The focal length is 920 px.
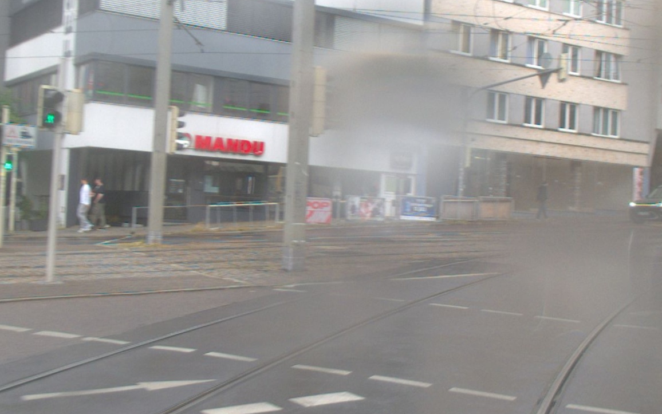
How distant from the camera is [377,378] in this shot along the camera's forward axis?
7415 millimetres

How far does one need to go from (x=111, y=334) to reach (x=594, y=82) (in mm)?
41711

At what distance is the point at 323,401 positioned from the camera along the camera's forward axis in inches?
256

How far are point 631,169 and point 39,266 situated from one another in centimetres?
4026

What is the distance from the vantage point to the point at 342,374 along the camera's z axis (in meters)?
7.48

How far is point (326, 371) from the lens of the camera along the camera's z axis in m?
7.72

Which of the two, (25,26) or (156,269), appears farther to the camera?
(25,26)

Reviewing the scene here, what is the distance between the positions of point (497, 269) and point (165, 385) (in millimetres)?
9923

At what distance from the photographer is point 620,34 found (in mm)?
48304

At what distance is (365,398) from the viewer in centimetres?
671

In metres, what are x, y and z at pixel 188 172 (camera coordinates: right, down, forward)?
(-6.87, -1.61, 44.43)

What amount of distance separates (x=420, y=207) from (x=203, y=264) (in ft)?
68.9

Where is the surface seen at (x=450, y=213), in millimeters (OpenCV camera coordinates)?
(4942, 271, 38298)

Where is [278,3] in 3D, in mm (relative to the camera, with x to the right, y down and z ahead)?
(-2116, -7763, 36869)

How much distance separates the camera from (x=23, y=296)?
1176 cm

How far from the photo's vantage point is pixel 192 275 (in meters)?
14.5

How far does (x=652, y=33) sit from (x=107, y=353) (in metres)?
46.7

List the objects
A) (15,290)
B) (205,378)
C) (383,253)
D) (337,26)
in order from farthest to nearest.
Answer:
(337,26), (383,253), (15,290), (205,378)

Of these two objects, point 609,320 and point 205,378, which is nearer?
point 205,378

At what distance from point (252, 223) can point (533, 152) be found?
1745cm

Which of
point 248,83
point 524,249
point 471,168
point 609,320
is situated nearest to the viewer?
point 609,320

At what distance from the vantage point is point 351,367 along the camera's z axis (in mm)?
7829
